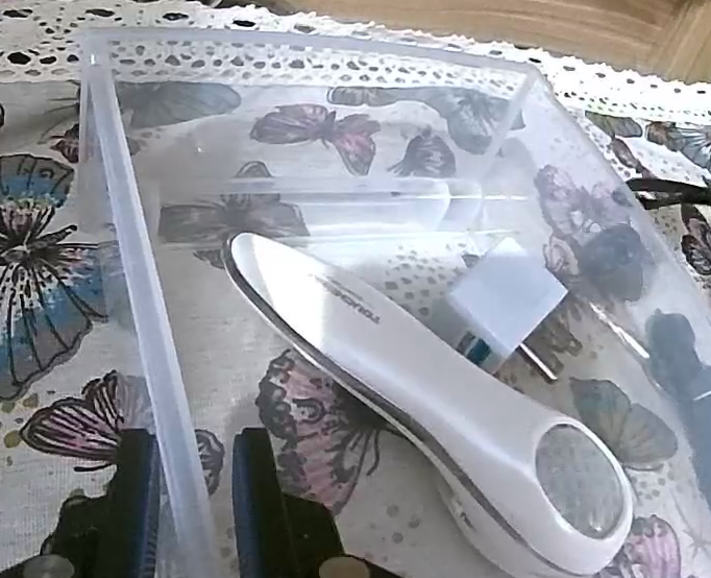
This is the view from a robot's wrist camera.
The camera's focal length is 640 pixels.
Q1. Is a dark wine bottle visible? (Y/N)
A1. N

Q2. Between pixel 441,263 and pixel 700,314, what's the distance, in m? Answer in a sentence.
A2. Measured in 3D, the distance from pixel 441,263 to pixel 700,314 is 0.104 m.

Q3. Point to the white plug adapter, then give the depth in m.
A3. 506,308, 0.200 m

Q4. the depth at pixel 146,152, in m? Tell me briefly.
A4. The image puts pixel 146,152 at a depth of 0.189 m.

